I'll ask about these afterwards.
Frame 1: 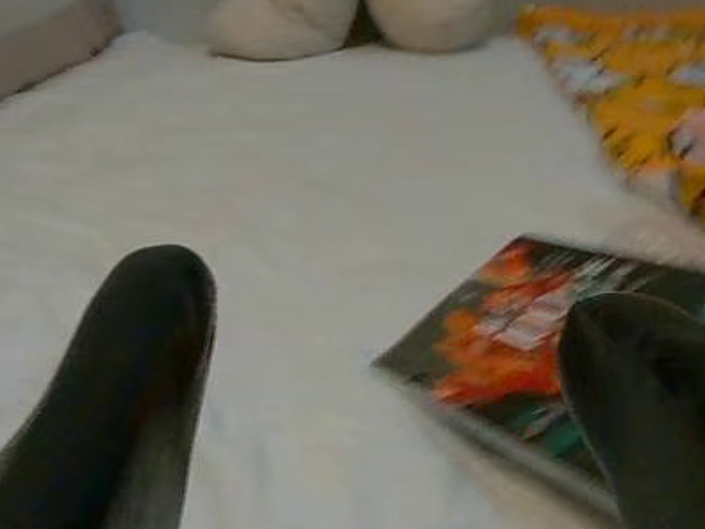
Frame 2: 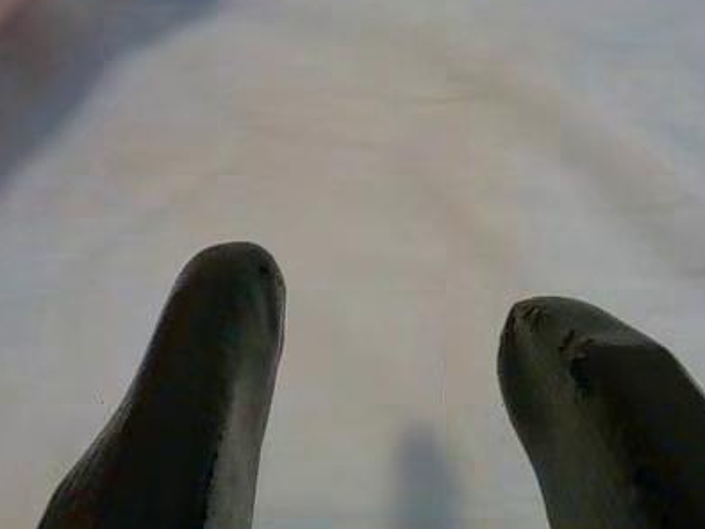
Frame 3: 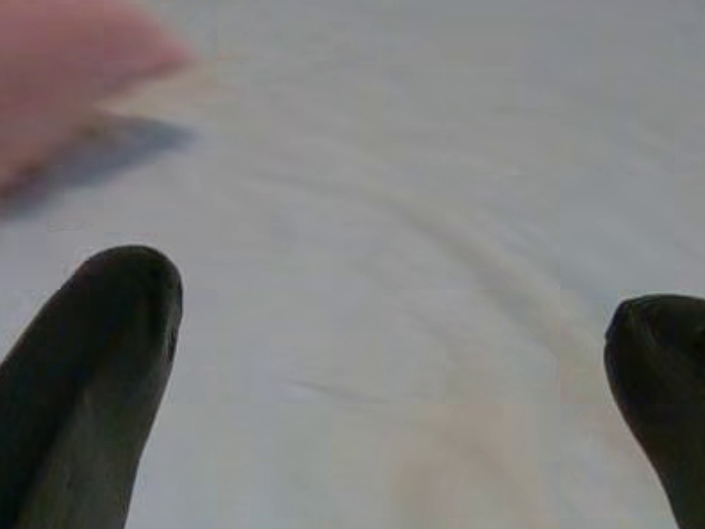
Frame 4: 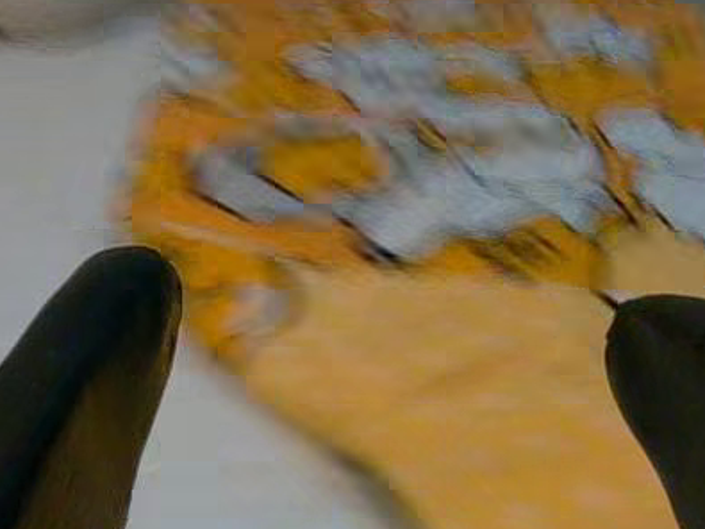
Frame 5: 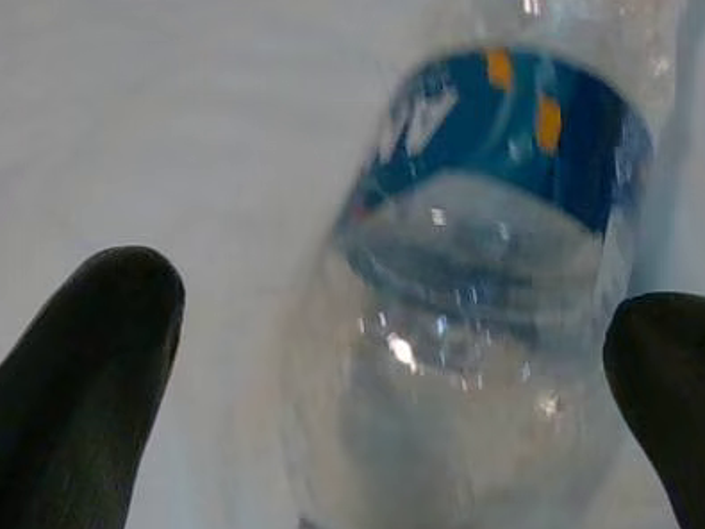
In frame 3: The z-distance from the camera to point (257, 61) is 563 millimetres.
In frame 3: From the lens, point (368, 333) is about 319 millimetres away.
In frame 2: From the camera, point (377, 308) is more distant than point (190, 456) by 102 millimetres.
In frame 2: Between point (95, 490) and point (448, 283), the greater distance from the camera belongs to point (448, 283).
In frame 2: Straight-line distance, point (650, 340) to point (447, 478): 75 millimetres.
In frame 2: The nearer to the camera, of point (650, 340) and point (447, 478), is point (650, 340).
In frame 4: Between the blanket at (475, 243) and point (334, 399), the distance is 167 millimetres.
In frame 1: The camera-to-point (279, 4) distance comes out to 1141 millimetres.
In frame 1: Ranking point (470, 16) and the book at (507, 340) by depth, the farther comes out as point (470, 16).
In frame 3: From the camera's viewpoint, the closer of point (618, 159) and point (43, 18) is point (43, 18).
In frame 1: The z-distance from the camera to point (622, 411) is 89 millimetres.
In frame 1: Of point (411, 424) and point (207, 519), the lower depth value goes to point (207, 519).
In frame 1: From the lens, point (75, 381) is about 72 millimetres away.
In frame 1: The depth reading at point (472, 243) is 574 millimetres.
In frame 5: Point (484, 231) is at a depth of 152 millimetres.
